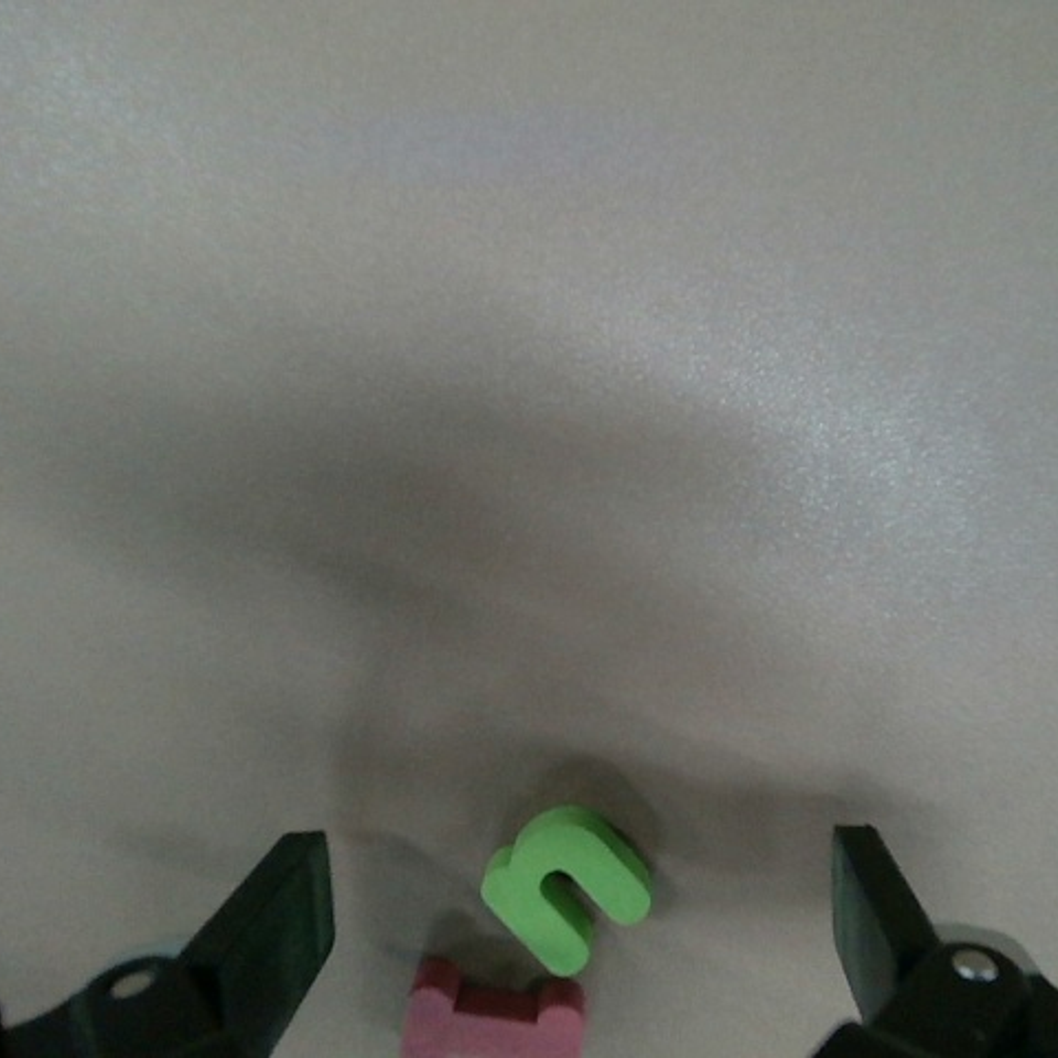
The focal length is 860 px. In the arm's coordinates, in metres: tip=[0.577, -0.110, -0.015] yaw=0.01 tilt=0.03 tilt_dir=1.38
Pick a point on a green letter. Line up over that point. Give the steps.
Green letter: at (565, 887)
Going straight down, the gripper lands at: (583, 843)
Offset right in the image ≈ -0.002 m
Offset up in the image ≈ -0.002 m
Image right, in the arm's axes = (cos(yaw), sin(yaw)) = (cos(0.01), sin(0.01)) = (1.000, 0.010)
Image up, in the arm's axes = (-sin(yaw), cos(yaw)) = (-0.010, 1.000)
Move = offset right × image right + offset up × image up = -0.002 × (1.000, 0.010) + (-0.002) × (-0.010, 1.000) = (-0.002, -0.002) m
Target = tip + move = (0.577, -0.110) + (-0.002, -0.002) = (0.575, -0.112) m
Distance to move = √((-0.002)² + (-0.002)²) = 0.003 m
Lined up before the move (within 0.02 m)? 0.003 < 0.02, so yes
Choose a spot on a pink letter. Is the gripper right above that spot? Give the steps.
Pink letter: at (499, 1019)
Going straight down, the gripper lands at: (583, 843)
Offset right in the image ≈ -0.014 m
Offset up in the image ≈ -0.024 m
Image right, in the arm's axes = (cos(yaw), sin(yaw)) = (cos(0.01), sin(0.01)) = (1.000, 0.010)
Image up, in the arm's axes = (-sin(yaw), cos(yaw)) = (-0.010, 1.000)
Move = offset right × image right + offset up × image up = -0.014 × (1.000, 0.010) + (-0.024) × (-0.010, 1.000) = (-0.014, -0.024) m
Target = tip + move = (0.577, -0.110) + (-0.014, -0.024) = (0.563, -0.134) m
Distance to move = √((-0.014)² + (-0.024)²) = 0.028 m
Lined up (within 0.02 m)? 0.028 ≥ 0.02, so no
